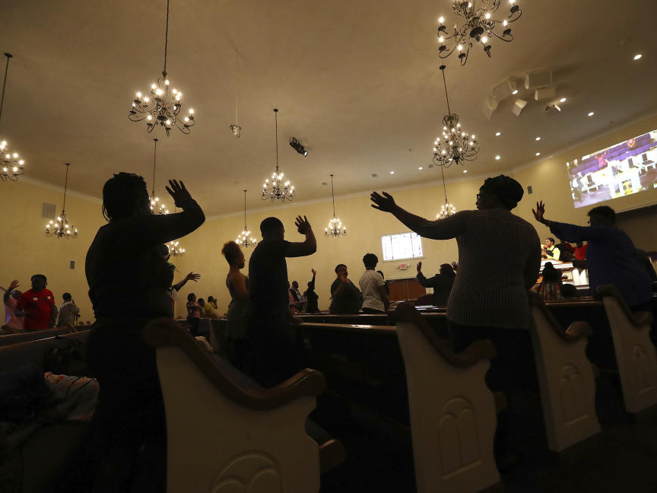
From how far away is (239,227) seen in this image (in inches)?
565

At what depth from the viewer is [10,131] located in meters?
7.55

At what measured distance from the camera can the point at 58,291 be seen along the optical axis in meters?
10.4

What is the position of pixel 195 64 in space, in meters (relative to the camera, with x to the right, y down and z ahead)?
(-2.27, -3.13, 5.73)

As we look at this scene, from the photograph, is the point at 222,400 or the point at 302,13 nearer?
the point at 222,400

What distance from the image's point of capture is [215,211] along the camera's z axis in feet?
46.9

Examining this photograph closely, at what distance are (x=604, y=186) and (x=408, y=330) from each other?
11.5 metres

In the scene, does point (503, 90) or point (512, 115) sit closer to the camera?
point (503, 90)

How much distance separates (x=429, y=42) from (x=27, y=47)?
6.40 metres

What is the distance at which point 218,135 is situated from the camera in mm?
8166

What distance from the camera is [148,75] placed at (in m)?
5.95

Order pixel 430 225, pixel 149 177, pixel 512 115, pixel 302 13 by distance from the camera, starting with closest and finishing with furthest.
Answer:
pixel 430 225 < pixel 302 13 < pixel 512 115 < pixel 149 177

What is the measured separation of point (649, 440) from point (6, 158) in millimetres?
8549

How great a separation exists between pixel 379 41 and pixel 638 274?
16.4ft

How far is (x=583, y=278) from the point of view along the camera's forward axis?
862 cm

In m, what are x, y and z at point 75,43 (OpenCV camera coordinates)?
(-3.89, -3.13, 5.22)

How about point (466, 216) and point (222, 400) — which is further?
point (466, 216)

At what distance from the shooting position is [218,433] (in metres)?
0.91

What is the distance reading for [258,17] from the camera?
4897 millimetres

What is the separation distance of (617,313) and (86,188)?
1339cm

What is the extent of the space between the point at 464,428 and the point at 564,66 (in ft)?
25.8

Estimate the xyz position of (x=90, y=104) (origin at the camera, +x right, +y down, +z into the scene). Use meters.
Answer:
(-4.69, -2.81, 6.68)

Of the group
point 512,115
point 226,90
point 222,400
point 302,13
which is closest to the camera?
point 222,400
